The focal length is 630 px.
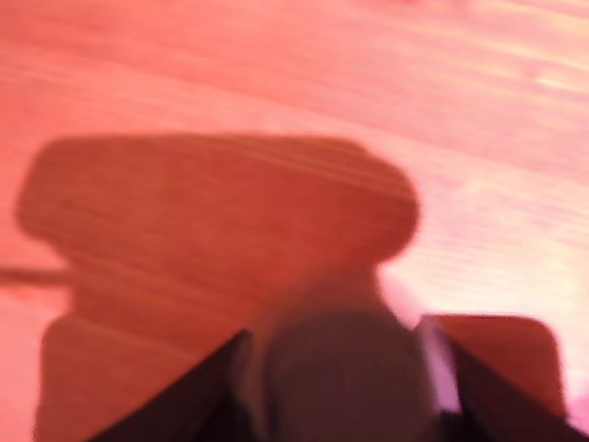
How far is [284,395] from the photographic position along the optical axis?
0.102 metres

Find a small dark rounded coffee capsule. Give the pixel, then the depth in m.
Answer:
(342,389), 0.100 m

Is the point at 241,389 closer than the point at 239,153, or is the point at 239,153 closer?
the point at 241,389

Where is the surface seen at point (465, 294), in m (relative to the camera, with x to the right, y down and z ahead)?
(0.038, 0.016, 0.138)

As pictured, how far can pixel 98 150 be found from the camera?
0.153 meters

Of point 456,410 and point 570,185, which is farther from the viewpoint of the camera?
point 570,185

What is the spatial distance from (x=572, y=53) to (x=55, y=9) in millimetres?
124

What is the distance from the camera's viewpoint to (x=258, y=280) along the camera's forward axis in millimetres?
144

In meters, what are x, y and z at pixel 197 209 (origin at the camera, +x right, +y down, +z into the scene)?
(-0.022, -0.003, 0.148)

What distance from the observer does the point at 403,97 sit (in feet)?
0.481

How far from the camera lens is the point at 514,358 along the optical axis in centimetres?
13.5

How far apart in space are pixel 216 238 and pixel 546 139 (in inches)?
3.09

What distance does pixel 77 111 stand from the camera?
15.5 centimetres

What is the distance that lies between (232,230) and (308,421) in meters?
0.058

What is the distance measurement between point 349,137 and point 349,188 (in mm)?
12

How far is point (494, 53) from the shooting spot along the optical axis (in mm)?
146

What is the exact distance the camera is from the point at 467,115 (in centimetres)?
14.4
